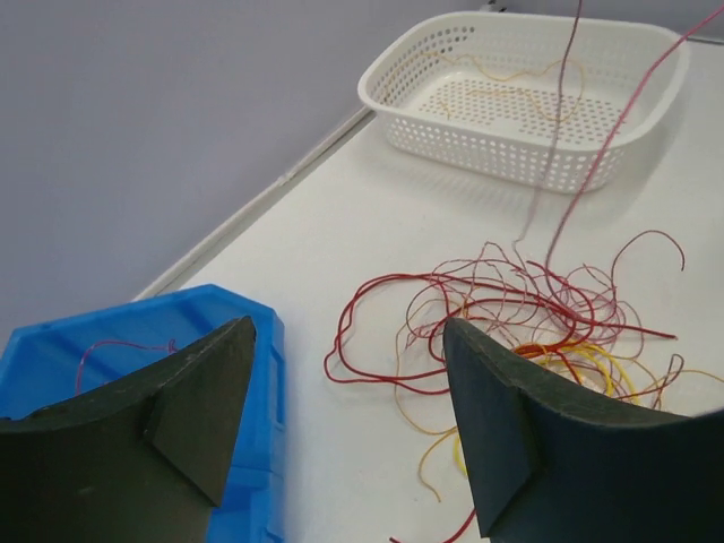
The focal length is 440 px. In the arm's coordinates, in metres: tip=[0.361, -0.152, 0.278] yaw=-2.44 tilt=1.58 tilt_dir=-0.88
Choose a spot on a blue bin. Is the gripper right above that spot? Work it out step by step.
Blue bin: pixel (43, 353)
Going straight down, the gripper lands at: (440, 505)
Offset right in the picture: about -0.353 m
Offset up in the picture: about 0.132 m
Picture right, in the arm's axes = (cos(yaw), sin(yaw)) = (cos(-2.44), sin(-2.44)) = (-0.764, -0.645)
Picture up, in the arm's axes = (-sin(yaw), cos(yaw)) = (0.645, -0.764)
Move = offset right * picture right + offset up * picture up = -0.353 * (-0.764, -0.645) + 0.132 * (0.645, -0.764) = (0.355, 0.127) m
New position = tip + move = (0.361, -0.152) + (0.355, 0.127) = (0.716, -0.025) m
Length of the move = sqrt(0.355^2 + 0.127^2) = 0.377 m
Lined up (within 0.02 m)? 0.377 >= 0.02, so no
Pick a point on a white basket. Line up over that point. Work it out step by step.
White basket: pixel (448, 123)
Going straight down, the gripper lands at: (440, 505)
Offset right in the picture: about 0.063 m
Offset up in the picture: about 0.359 m
Picture right, in the arm's axes = (cos(yaw), sin(yaw)) = (cos(-2.44), sin(-2.44)) = (-0.764, -0.645)
Picture up, in the arm's axes = (-sin(yaw), cos(yaw)) = (0.645, -0.764)
Move = offset right * picture right + offset up * picture up = 0.063 * (-0.764, -0.645) + 0.359 * (0.645, -0.764) = (0.183, -0.315) m
New position = tip + move = (0.361, -0.152) + (0.183, -0.315) = (0.544, -0.467) m
Length of the move = sqrt(0.183^2 + (-0.315)^2) = 0.364 m
Already lined up (within 0.02 m)? 0.364 >= 0.02, so no
